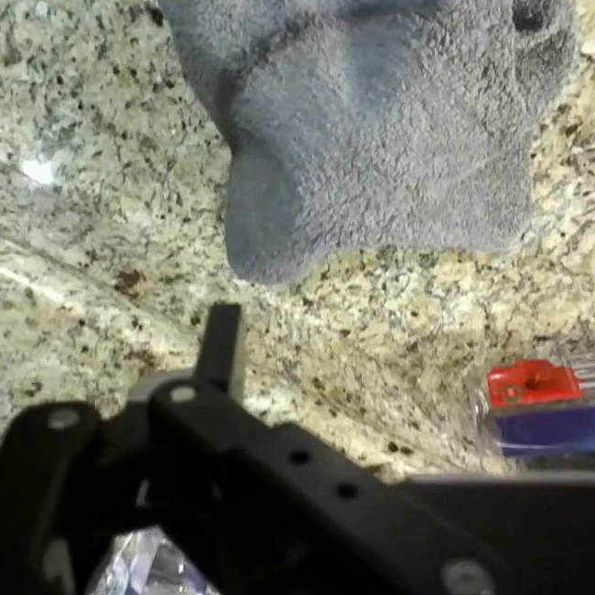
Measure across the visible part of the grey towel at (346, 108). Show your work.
Real size ≈ 18.5 cm
Opposite edges: (204, 108), (546, 108)
Apparent size = 546 − 204 = 342 px
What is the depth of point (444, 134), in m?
0.336
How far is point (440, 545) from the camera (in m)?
0.073
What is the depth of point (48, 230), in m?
0.464
